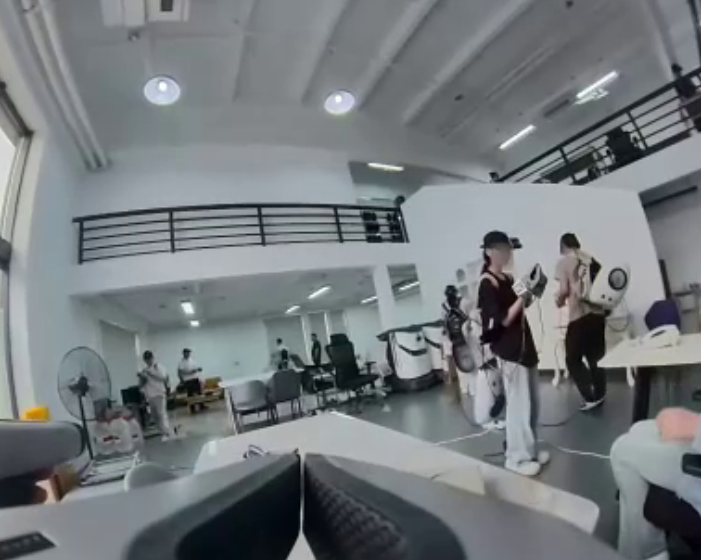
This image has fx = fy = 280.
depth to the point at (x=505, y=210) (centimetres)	387
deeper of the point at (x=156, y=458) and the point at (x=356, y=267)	point at (x=356, y=267)
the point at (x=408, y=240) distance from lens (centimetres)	599
